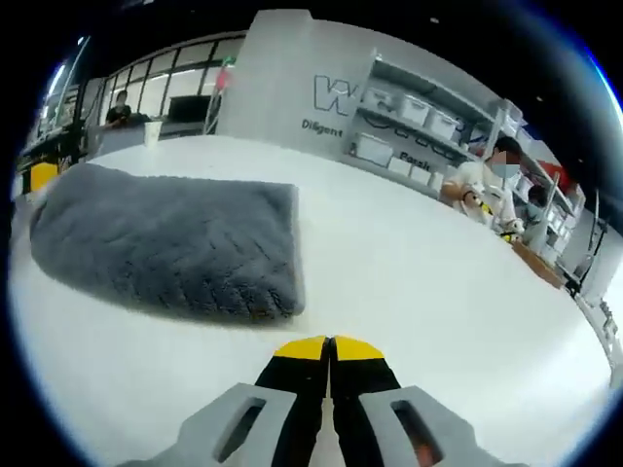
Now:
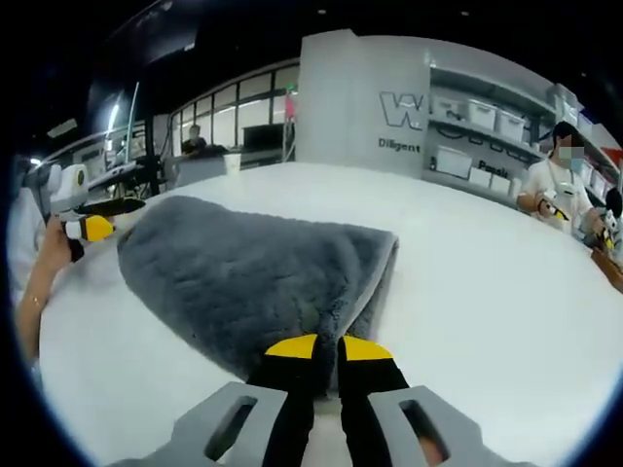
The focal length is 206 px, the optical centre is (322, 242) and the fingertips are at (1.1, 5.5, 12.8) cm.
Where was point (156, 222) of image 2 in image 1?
[68, 192]
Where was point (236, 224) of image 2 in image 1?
[144, 187]
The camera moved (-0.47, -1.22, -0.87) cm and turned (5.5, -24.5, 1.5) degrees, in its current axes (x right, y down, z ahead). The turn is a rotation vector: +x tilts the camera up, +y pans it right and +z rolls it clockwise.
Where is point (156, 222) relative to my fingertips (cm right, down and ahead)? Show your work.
Match in image 1: (68, 192)
Lens distortion: too large to triangulate
Depth ≈ 19.6 cm
Right of the camera ≈ -21.0 cm
Down from the camera ≈ -2.6 cm
Offset = (right, down, depth) - fingertips = (-21.0, -2.6, 19.6) - (1.1, 5.5, 12.8) = (-22.1, -8.1, 6.8) cm
Between the fingers? no
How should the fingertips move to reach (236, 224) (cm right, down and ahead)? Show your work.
Match in image 1: (144, 187)
Lens distortion: too large to triangulate
Depth ≈ 21.9 cm
Right of the camera ≈ -9.8 cm
Down from the camera ≈ -2.1 cm
Offset = (right, down, depth) - fingertips = (-9.8, -2.1, 21.9) - (1.1, 5.5, 12.8) = (-10.9, -7.6, 9.1) cm
Between the fingers? no
